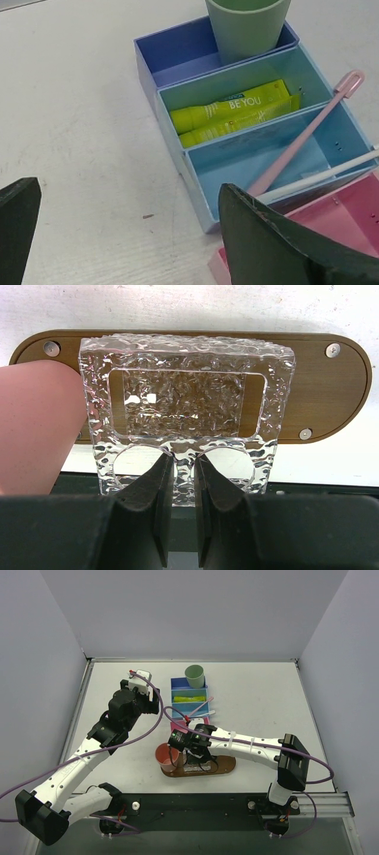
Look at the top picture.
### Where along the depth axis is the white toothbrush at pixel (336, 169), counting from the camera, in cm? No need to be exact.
Somewhere near 38 centimetres.

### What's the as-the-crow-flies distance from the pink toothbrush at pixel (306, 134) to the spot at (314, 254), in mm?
My estimate is 326 millimetres.

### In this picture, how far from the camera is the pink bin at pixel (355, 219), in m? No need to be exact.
The pink bin at pixel (355, 219) sits about 0.42 metres away.

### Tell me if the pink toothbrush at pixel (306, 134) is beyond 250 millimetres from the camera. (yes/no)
yes

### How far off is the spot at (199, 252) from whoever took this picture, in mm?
Somewhere near 398 millimetres.

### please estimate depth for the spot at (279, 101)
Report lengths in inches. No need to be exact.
It's about 17 inches away.

